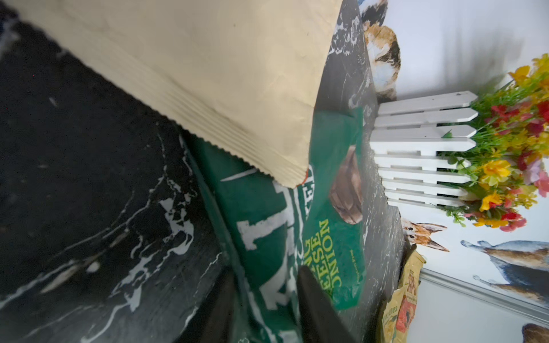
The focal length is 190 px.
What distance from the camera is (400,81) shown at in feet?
1.071

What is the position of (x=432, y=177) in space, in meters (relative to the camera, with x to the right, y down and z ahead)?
(0.265, 0.015, 0.310)

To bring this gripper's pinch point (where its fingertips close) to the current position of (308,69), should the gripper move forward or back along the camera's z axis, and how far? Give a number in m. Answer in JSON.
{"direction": "forward", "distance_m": 0.038}

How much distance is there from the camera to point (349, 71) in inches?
9.96

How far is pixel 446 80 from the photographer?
29.5 cm

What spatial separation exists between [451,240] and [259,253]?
0.719m

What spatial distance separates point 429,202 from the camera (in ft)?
1.201

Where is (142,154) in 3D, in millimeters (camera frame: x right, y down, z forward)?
(-60, -6, 92)

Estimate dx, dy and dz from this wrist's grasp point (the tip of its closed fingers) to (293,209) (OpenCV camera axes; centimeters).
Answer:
(1.3, -3.0, 0.7)

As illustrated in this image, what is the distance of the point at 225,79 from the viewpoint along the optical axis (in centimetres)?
9.4

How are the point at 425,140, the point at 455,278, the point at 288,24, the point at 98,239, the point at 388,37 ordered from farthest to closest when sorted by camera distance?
the point at 455,278, the point at 388,37, the point at 425,140, the point at 288,24, the point at 98,239

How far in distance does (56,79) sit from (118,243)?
2.59 inches

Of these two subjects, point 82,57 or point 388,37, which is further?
point 388,37

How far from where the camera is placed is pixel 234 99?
0.093 meters

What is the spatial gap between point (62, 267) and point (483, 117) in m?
0.408

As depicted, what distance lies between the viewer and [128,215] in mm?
89

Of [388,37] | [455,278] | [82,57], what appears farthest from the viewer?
[455,278]

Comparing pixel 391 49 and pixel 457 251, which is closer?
pixel 391 49

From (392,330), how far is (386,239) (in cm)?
20.8

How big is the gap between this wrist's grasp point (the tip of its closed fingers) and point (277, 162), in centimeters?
5.3

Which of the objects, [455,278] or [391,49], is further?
[455,278]

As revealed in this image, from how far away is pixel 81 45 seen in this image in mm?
60

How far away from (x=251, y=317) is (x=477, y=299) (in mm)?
943

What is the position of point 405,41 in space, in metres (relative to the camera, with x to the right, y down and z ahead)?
(0.205, -0.177, 0.287)

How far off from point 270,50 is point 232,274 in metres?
0.117

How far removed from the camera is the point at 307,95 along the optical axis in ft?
0.421

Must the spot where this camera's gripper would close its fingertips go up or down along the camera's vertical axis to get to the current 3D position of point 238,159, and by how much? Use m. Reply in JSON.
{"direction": "up", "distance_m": 0.054}
